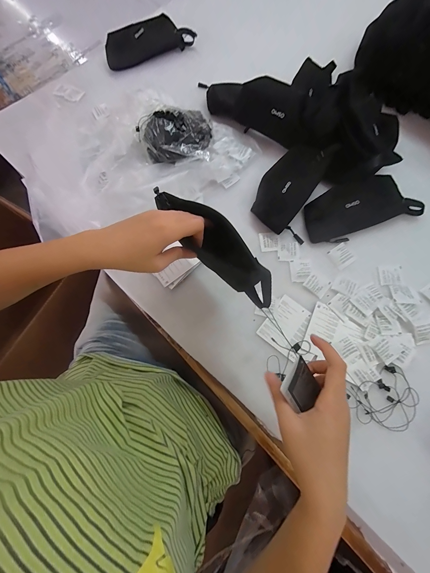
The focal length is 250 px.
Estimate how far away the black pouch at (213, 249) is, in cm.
33.5
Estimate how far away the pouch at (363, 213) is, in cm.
47.0
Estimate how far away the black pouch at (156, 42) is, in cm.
63.2
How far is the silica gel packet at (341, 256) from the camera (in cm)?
46.0
